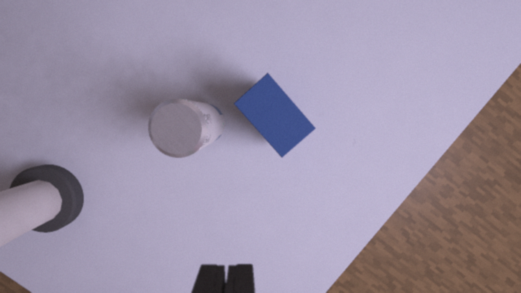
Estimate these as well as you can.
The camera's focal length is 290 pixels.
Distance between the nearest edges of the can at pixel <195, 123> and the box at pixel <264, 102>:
1 inch
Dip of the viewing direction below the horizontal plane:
83 deg
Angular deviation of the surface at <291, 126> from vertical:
90 deg
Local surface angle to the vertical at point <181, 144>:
90 deg
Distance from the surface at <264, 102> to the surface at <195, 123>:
3 inches
